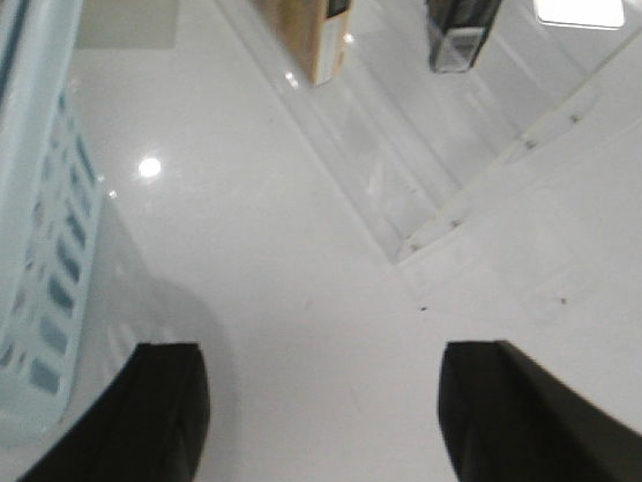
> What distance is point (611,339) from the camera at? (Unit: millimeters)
About 354 mm.
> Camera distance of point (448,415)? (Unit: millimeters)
I'd say 108 mm.
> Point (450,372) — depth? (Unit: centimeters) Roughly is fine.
Looks like 11 cm.
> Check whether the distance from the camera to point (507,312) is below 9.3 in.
nope
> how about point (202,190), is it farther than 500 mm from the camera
nope
